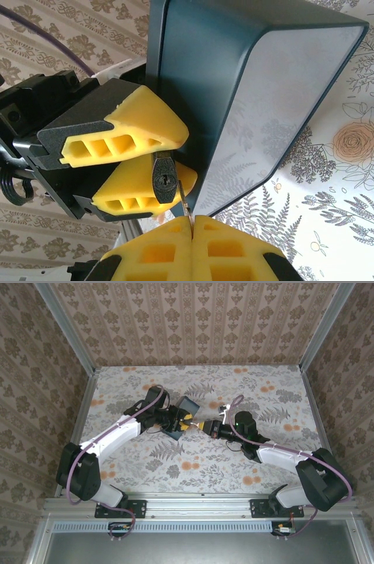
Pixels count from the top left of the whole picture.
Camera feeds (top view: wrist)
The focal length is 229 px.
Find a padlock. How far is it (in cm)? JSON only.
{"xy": [165, 180], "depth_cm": 11.8}
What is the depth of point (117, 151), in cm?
11.5
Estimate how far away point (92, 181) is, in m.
0.150
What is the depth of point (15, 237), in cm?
61.9
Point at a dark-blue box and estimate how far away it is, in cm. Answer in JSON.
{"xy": [234, 88], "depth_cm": 10.3}
